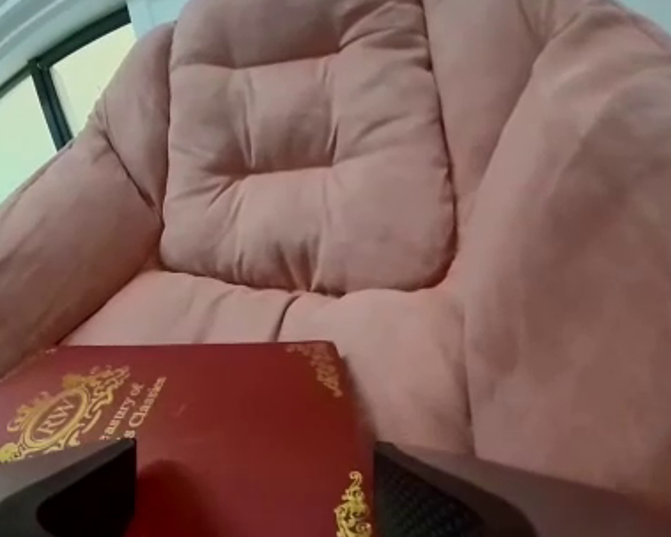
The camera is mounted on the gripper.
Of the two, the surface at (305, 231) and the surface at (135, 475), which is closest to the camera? The surface at (135, 475).
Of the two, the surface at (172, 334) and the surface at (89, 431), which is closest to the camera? The surface at (89, 431).
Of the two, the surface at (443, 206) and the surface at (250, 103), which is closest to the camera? The surface at (443, 206).
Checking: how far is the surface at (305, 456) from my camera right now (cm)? 8.5 centimeters.
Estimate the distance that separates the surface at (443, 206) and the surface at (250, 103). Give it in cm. 23.7 centimeters.
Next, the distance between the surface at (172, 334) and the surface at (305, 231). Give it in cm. 16.9 centimeters.
